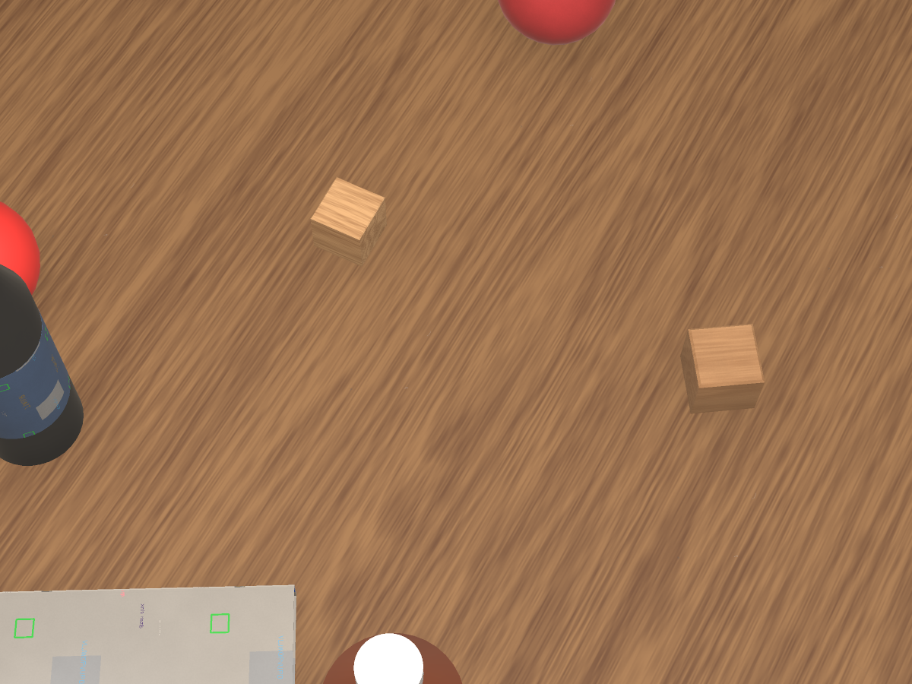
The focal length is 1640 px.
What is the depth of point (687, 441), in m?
0.978
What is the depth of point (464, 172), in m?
1.063
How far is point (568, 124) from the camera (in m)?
1.081
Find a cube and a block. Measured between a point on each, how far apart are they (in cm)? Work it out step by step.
Cube: pixel (349, 221), depth ≈ 100.6 cm
Block: pixel (722, 368), depth ≈ 95.7 cm
Offset in the image plane ≈ 23.9 cm
Depth offset = 100.6 - 95.7 = 4.9 cm
Total distance = sqrt(offset in the image plane^2 + depth offset^2) = sqrt(23.9^2 + 4.9^2) = 24.4 cm
